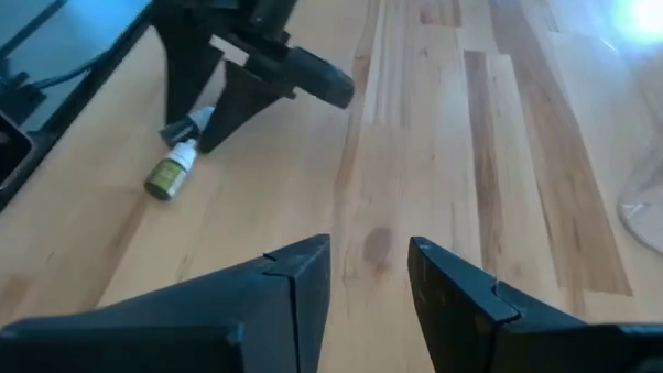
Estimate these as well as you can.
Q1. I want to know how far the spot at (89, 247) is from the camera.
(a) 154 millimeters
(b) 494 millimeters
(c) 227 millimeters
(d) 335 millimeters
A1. (c) 227 millimeters

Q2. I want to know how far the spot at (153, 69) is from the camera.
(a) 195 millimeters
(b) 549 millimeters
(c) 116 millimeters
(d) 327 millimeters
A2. (d) 327 millimeters

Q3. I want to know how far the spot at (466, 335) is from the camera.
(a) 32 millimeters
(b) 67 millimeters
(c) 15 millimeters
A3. (b) 67 millimeters

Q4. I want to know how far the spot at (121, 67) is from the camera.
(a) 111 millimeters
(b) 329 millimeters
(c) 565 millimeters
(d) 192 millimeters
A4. (b) 329 millimeters

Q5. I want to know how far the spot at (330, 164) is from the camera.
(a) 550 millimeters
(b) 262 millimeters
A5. (b) 262 millimeters

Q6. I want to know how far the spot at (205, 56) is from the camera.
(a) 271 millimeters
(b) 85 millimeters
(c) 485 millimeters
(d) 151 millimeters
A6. (a) 271 millimeters

